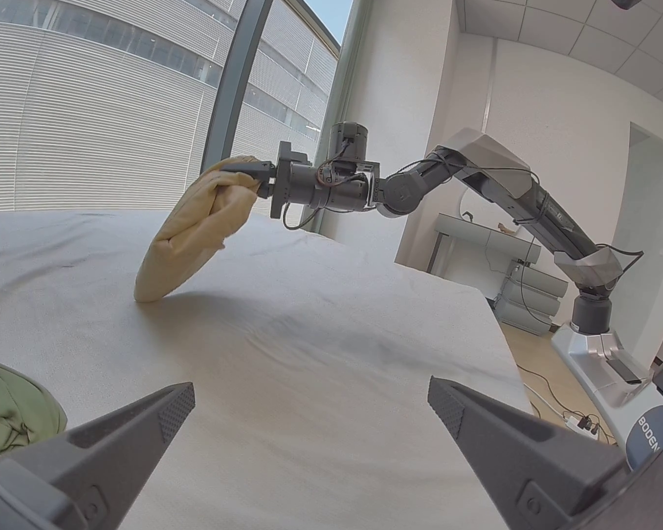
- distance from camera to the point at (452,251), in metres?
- 2.537 metres
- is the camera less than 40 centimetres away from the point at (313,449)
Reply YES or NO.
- YES
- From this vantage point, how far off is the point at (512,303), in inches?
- 82.0 inches
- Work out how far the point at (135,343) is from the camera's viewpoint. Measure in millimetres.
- 261 millimetres
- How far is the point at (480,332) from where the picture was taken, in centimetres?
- 63.9 centimetres
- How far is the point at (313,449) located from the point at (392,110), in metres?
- 2.301 metres
